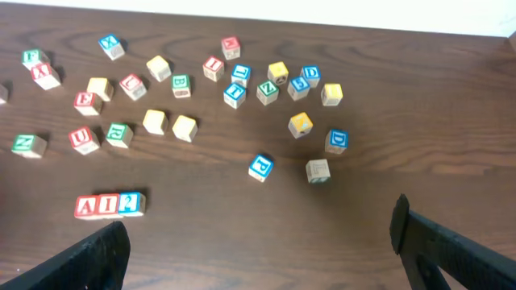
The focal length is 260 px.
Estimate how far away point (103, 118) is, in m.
0.473
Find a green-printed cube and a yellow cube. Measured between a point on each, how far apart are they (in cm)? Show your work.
Green-printed cube: pixel (118, 136), depth ≈ 42.8 cm
Yellow cube: pixel (278, 72), depth ≈ 50.1 cm
Gap across the image ≈ 29.6 cm
Depth gap = 50.1 - 42.8 = 7.3 cm
Distance = sqrt(gap across the image^2 + depth gap^2) = sqrt(29.6^2 + 7.3^2) = 30.5 cm
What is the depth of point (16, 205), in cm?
40.5
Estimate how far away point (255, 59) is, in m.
0.549
